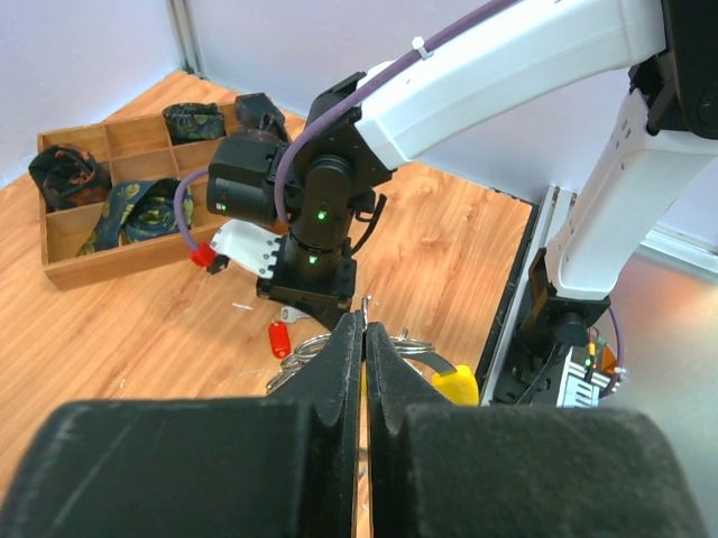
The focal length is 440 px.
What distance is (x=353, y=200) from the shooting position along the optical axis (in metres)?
0.358

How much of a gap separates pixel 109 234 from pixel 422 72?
44.7cm

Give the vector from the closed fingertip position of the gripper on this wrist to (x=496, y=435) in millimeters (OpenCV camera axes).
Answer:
(11, -6, -116)

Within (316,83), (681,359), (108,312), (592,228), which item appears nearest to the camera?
(592,228)

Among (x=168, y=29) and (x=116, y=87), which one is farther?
(x=168, y=29)

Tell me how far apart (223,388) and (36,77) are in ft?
1.754

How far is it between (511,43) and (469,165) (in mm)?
553

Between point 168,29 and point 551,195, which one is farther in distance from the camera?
point 168,29

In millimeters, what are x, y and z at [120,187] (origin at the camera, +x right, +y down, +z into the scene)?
(-313, -109, 555)

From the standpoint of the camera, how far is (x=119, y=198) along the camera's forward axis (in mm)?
546

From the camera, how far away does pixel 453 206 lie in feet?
2.276

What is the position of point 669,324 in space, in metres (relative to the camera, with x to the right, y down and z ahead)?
(0.421, 0.072, 0.602)

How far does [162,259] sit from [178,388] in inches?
6.94

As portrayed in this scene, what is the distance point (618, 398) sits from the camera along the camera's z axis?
20.81 inches

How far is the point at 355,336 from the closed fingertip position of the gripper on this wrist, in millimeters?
29

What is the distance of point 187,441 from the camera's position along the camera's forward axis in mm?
33

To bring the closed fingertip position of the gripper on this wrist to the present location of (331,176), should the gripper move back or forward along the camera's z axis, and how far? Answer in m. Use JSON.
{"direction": "forward", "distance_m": 0.171}

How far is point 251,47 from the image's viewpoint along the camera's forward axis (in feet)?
2.610

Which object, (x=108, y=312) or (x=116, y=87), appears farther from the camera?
(x=116, y=87)

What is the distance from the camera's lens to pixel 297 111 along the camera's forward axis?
858 millimetres

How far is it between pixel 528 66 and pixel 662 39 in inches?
2.67

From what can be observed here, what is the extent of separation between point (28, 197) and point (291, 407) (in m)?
0.764

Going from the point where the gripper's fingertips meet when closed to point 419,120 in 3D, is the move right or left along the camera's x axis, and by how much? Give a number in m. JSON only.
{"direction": "right", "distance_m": 0.036}

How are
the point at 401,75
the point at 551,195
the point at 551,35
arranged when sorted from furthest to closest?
the point at 551,195
the point at 401,75
the point at 551,35

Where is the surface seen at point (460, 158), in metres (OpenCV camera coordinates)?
(0.169, -0.205, 0.785)

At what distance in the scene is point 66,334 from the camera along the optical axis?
0.507m

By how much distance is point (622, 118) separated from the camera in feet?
1.049
